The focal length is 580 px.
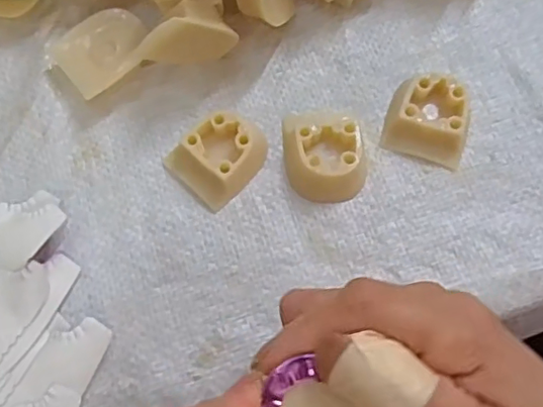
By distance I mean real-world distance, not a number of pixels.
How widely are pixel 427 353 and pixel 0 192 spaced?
210 mm

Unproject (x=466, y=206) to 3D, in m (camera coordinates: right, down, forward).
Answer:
(0.092, 0.001, 0.286)

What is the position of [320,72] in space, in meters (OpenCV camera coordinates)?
(0.025, -0.069, 0.304)

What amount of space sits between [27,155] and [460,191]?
21.3cm

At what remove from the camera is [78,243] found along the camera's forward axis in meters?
0.274

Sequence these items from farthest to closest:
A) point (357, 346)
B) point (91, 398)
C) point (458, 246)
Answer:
point (458, 246), point (91, 398), point (357, 346)

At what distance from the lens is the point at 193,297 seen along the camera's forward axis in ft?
0.879

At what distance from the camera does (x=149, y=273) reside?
0.270m

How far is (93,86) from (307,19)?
0.120m

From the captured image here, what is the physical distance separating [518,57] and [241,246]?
175 mm

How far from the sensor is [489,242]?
11.07 inches

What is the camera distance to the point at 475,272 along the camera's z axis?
276 mm

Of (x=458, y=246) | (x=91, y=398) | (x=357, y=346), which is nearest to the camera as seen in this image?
(x=357, y=346)

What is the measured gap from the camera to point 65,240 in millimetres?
274

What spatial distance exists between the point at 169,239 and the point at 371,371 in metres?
0.134

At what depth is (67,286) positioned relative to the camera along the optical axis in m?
0.266

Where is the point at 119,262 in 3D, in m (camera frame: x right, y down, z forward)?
(-0.072, 0.027, 0.272)

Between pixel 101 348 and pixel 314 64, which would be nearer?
pixel 101 348

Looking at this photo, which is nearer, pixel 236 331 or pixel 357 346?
pixel 357 346

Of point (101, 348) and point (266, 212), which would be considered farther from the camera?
point (266, 212)

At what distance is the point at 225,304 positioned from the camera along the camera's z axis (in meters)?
0.268

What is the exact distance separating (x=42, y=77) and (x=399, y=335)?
0.222 meters

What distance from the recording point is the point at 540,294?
0.902 feet
